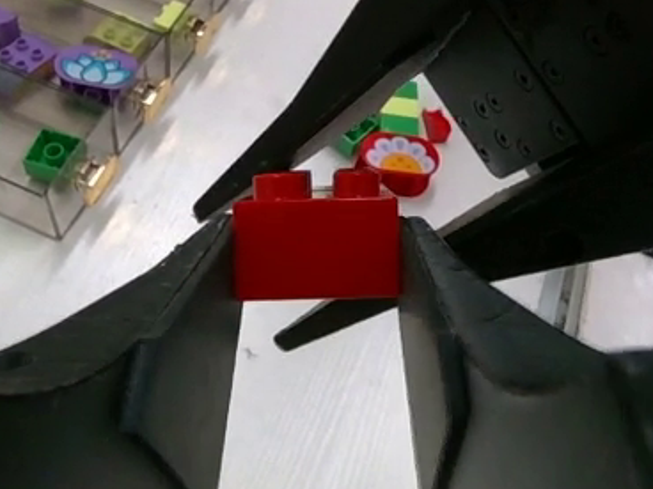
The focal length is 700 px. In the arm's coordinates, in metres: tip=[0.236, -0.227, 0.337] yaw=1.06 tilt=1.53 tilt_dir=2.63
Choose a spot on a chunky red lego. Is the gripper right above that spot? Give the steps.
Chunky red lego: pixel (300, 247)
Where the gripper would land: (317, 230)
Error right in the picture: about -0.004 m
Error up in the picture: about -0.009 m
Picture right, in the arm's axes = (cos(yaw), sin(yaw)) = (cos(1.06), sin(1.06)) = (0.489, 0.872)
Picture up, in the arm's axes = (-sin(yaw), cos(yaw)) = (-0.872, 0.489)
Move = error right * picture right + error up * picture up = -0.004 * (0.489, 0.872) + (-0.009) * (-0.872, 0.489) = (0.006, -0.008) m
Goal = tip + move = (0.236, -0.227) + (0.006, -0.008) = (0.242, -0.235) m
Length of the move = sqrt(0.006^2 + (-0.008)^2) = 0.010 m
Lined up (within 0.02 m)? 0.010 < 0.02, so yes
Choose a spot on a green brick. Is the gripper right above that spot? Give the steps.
Green brick: pixel (52, 146)
Where the gripper would land: (317, 230)
Error right in the picture: about -0.152 m
Error up in the picture: about 0.216 m
Picture right, in the arm's axes = (cos(yaw), sin(yaw)) = (cos(1.06), sin(1.06)) = (0.489, 0.872)
Picture up, in the arm's axes = (-sin(yaw), cos(yaw)) = (-0.872, 0.489)
Move = error right * picture right + error up * picture up = -0.152 * (0.489, 0.872) + 0.216 * (-0.872, 0.489) = (-0.263, -0.027) m
Goal = tip + move = (0.236, -0.227) + (-0.263, -0.027) = (-0.027, -0.254) m
Length of the move = sqrt((-0.263)^2 + (-0.027)^2) = 0.264 m
Lined up (within 0.02 m)? 0.264 >= 0.02, so no
